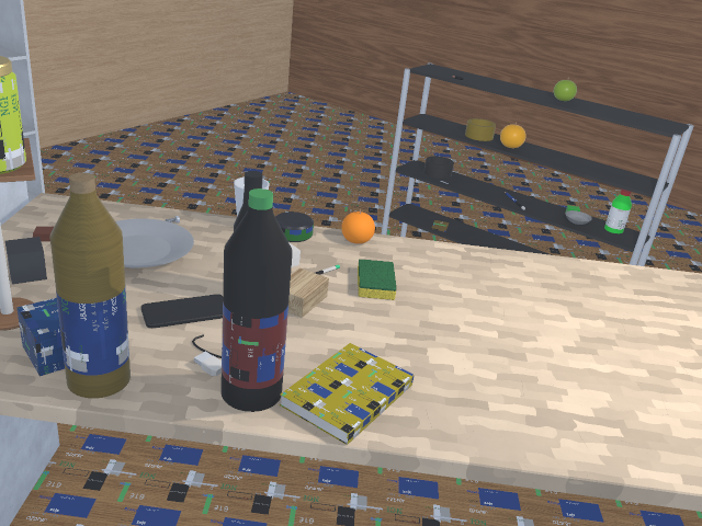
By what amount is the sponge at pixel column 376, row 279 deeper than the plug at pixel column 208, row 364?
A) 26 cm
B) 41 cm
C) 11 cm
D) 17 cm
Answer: A) 26 cm
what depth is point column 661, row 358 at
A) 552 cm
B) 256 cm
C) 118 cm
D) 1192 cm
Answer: C) 118 cm
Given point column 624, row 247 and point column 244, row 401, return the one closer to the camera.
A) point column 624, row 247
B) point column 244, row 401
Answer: B) point column 244, row 401
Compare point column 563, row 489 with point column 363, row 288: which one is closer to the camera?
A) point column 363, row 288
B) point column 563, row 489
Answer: B) point column 563, row 489
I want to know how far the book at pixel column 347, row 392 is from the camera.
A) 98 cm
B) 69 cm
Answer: A) 98 cm
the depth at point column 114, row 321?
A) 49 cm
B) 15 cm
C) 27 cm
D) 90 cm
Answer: D) 90 cm
